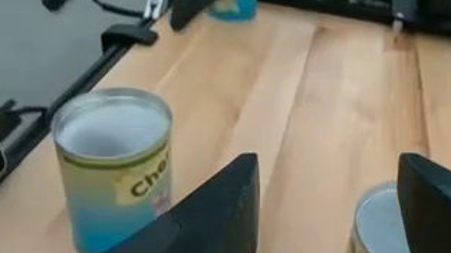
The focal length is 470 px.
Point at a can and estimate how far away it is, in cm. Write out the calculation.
Pixel: (114, 122)
Opposite edges: (63, 180), (168, 159)
Apparent size = √((168 - 63)² + (180 - 159)²) = 107 px
Real size ≈ 5.9 cm
Distance = focal length · real size / apparent size = 470 · 5.9 / 107 = 25.9 cm
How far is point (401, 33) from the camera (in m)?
0.646
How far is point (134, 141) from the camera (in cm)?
26.2
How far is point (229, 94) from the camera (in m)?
0.477
